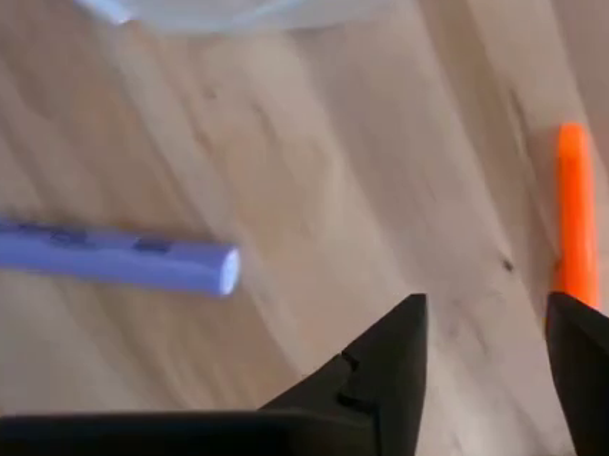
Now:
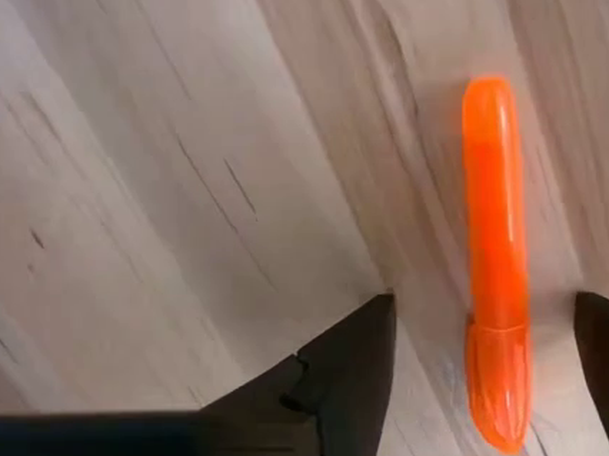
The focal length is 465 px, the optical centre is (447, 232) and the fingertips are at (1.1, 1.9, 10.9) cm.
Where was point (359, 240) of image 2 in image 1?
[496, 222]
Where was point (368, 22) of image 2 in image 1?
[508, 103]
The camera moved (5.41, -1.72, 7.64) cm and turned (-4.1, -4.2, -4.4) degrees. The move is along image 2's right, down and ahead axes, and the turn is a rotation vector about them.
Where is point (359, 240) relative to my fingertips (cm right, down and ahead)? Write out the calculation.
Same point in image 1: (496, 222)
Lens distortion: small
With the camera's turn undone = (496, 222) rotated by (4.1, 4.2, 4.4) degrees = (533, 194)
Parallax in x = 533 − 359 = 174 px
Pixels from centre = 533 − 447 = 86 px
Depth = (focal length × move right − pixels from centre × move ahead) / parallax = (465 × 5.41 − 86 × 7.64) / 174 = (2515.65 − 657.04) / 174 = 1858.61 / 174 = 10.7 cm
Right of the camera = (x − centre x) × depth / focal length = (359 − 447) × 10.7 / 465 = -2.0 cm
Down from the camera = (y − centre y) × depth / focal length = (240 − 232) × 10.7 / 465 = 0.2 cm
From the fingertips = (right, down, depth) − fingertips = (-2.0, 0.2, 10.7) − (1.1, 1.9, 10.9) = (-3.1, -1.7, -0.2) cm
If I closed now, would that point be between the fingertips? maybe
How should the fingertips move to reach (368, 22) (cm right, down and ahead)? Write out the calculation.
Same point in image 1: (508, 103)
Lens distortion: small
With the camera's turn undone = (508, 103) rotated by (4.1, 4.2, 4.4) degrees = (556, 71)
Parallax in x = 556 − 368 = 188 px
Pixels from centre = 556 − 447 = 109 px
Depth = (focal length × move right − pixels from centre × move ahead) / parallax = (465 × 5.41 − 109 × 7.64) / 188 = (2515.65 − 832.76) / 188 = 1682.89 / 188 = 9.0 cm
Right of the camera = (x − centre x) × depth / focal length = (368 − 447) × 9.0 / 465 = -1.5 cm
Down from the camera = (y − centre y) × depth / focal length = (22 − 232) × 9.0 / 465 = -4.1 cm
From the fingertips = (right, down, depth) − fingertips = (-1.5, -4.1, 9.0) − (1.1, 1.9, 10.9) = (-2.6, -6.0, -1.9) cm
If I closed now, would that point be between the fingertips? no
